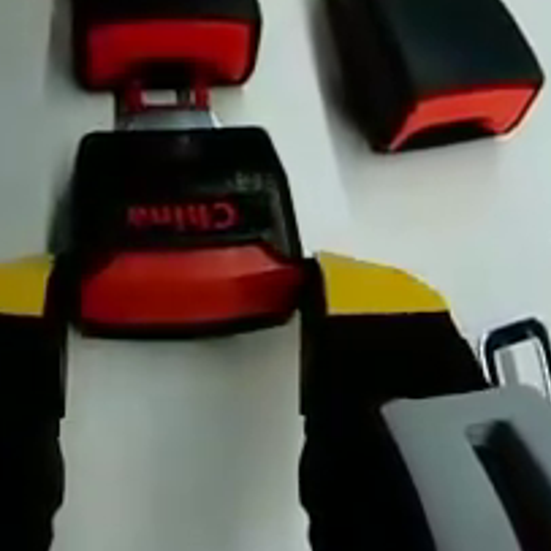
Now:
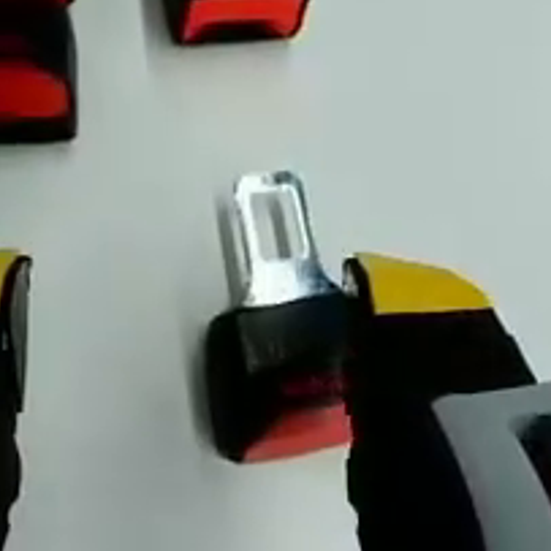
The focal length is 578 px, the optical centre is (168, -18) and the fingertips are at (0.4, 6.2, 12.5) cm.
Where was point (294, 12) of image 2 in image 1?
[520, 107]
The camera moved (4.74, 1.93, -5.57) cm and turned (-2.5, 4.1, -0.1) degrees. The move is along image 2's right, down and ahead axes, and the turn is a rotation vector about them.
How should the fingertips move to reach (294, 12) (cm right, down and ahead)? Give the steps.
Same point in image 1: (520, 107)
Lens distortion: too large to triangulate
Depth ~ 21.5 cm
Right of the camera = (x - centre x) * depth / focal length = (294 - 168) * 21.5 / 578 = 4.7 cm
Down from the camera = (y - centre y) * depth / focal length = (12 - (-18)) * 21.5 / 578 = 1.1 cm
From the fingertips = (right, down, depth) - fingertips = (4.7, 1.1, 21.5) - (0.4, 6.2, 12.5) = (4.3, -5.1, 9.0) cm
Is that point where the fingertips would close? no
